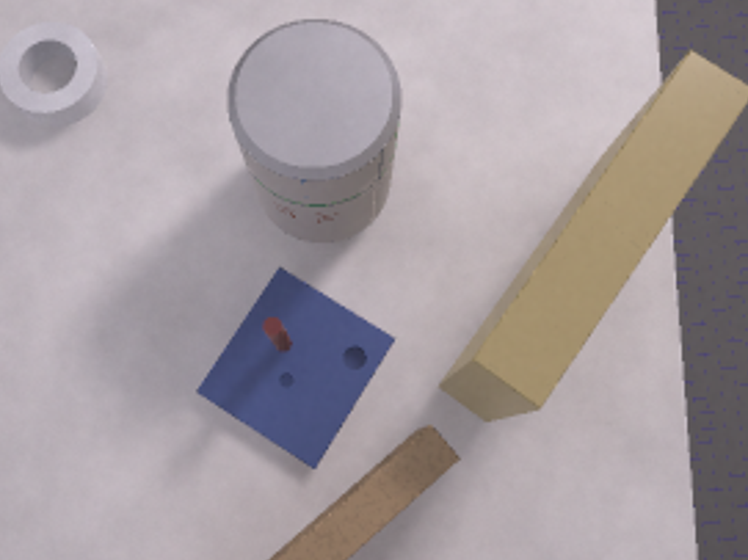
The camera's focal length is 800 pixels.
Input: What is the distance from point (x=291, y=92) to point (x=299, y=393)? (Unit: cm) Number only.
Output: 15
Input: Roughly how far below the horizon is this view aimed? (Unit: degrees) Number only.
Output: 78
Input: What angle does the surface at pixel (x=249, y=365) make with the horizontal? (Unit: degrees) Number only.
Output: 0
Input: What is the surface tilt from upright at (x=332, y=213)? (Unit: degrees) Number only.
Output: 0
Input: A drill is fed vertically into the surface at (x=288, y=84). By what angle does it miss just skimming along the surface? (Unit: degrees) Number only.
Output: 90
